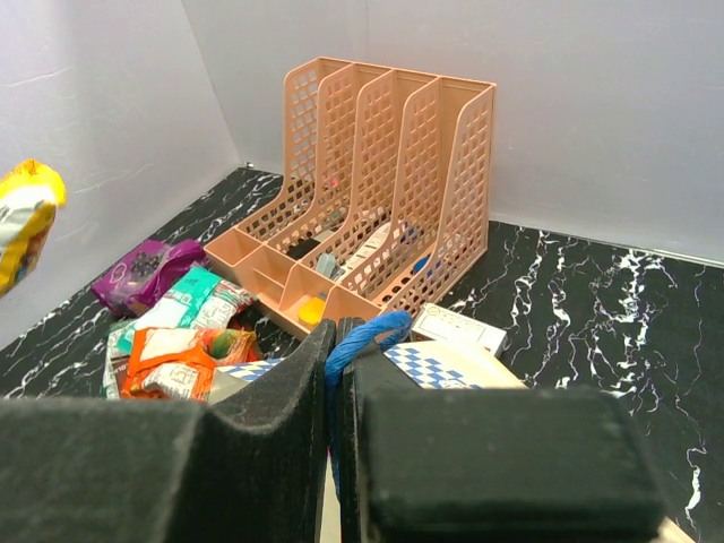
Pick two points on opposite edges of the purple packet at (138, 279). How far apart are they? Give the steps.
Real span ≈ 16.2 cm
Edge pixels: (107, 306), (187, 240)
Span in pixels = sqrt((187 - 107)^2 + (306 - 240)^2) = 104 px
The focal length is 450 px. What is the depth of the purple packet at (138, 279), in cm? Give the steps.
Distance from the camera = focal length * real span / span in pixels = 450 * 16.2 / 104 = 70.1 cm
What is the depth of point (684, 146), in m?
0.59
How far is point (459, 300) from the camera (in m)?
0.67
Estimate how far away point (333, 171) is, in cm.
73.7
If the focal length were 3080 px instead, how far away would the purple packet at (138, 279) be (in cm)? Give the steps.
Distance from the camera = focal length * real span / span in pixels = 3080 * 16.2 / 104 = 479.8 cm
